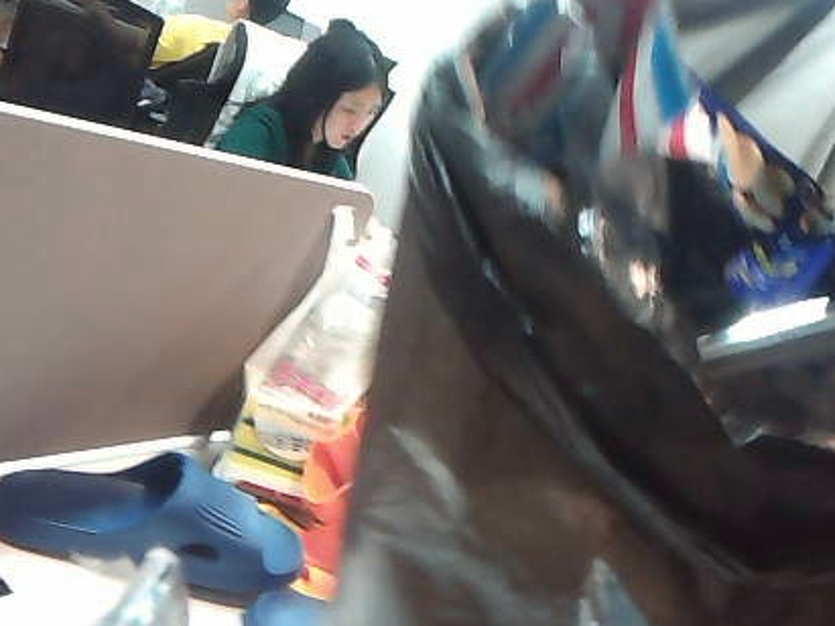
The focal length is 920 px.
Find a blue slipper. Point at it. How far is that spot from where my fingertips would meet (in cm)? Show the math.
Where the fingertips would meet: pixel (380, 598), depth ≈ 9.5 cm
Blue slipper: pixel (238, 551), depth ≈ 82.5 cm
Forward = object depth - fingertip depth = 82.5 - 9.5 = 73.0 cm
Right of the fingertips ≈ -19.7 cm
Down from the fingertips ≈ 25.0 cm
Distance = √(forward² + right² + down²) = √(73.0² + (-19.7)² + 25.0²) = 79.6 cm
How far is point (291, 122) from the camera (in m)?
2.15
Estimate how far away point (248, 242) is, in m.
0.94
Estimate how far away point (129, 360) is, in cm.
89.7
